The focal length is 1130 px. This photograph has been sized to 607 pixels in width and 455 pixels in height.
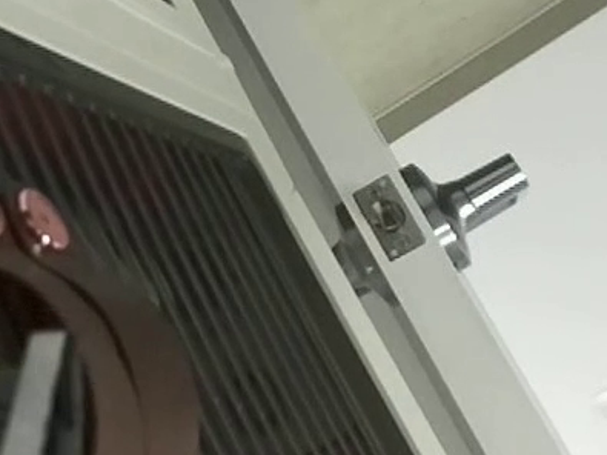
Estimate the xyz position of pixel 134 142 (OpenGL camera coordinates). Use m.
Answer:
(-0.053, 0.027, -0.351)

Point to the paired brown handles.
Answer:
[120,386]

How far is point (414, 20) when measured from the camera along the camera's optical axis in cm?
304.4

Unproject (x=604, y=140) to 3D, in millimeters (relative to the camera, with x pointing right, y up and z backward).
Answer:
(864, 251, -3409)

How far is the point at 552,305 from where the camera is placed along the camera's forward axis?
3.382 metres

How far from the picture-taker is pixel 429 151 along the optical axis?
11.654ft

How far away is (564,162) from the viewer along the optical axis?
11.258 ft

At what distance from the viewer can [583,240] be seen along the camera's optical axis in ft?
11.107

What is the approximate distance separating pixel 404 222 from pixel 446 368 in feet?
0.352

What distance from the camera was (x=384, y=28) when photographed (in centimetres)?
301.8

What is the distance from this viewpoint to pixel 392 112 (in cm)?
356.7

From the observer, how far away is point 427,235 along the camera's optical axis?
31.82 inches
